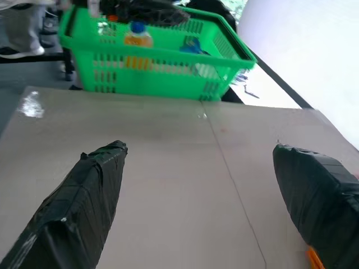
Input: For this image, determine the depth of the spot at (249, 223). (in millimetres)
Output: ~338 mm
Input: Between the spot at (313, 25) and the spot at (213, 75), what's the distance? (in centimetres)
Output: ~56.1 cm
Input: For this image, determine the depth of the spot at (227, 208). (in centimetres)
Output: ~34.9 cm
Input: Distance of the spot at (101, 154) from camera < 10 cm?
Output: yes
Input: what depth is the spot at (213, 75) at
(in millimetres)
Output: ~518 mm
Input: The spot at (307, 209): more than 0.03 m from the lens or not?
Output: yes
